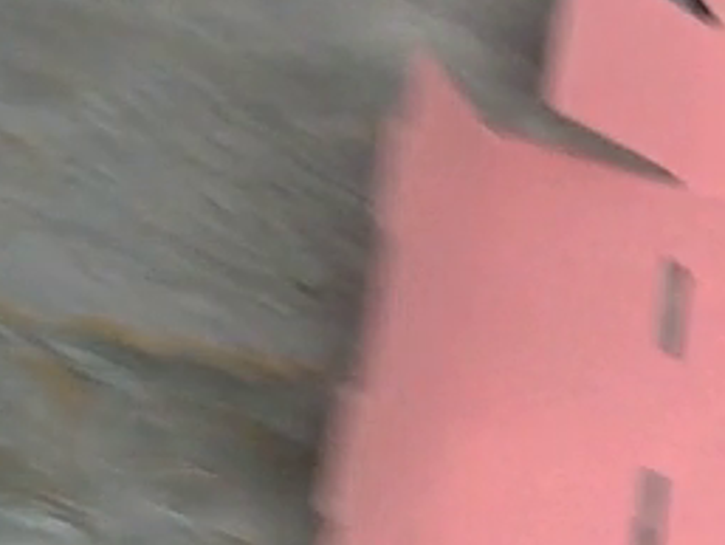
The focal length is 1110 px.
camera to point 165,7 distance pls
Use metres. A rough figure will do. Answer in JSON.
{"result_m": 0.22}

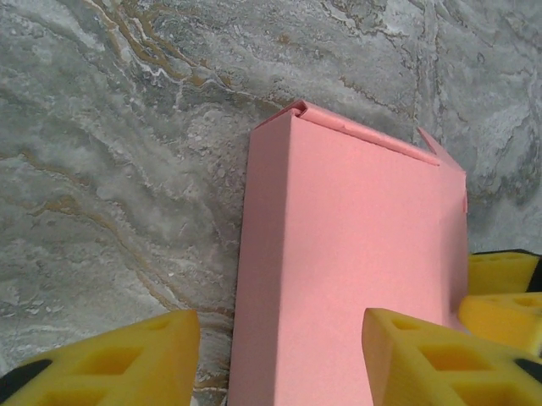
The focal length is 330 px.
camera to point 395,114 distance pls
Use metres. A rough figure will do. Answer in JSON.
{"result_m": 0.24}

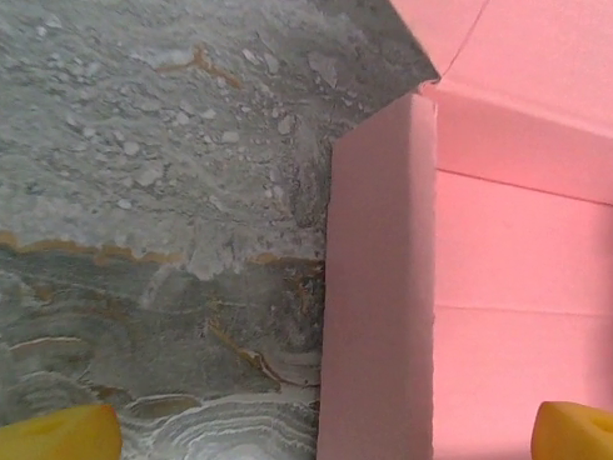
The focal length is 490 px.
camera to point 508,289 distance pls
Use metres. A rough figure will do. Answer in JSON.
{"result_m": 0.16}

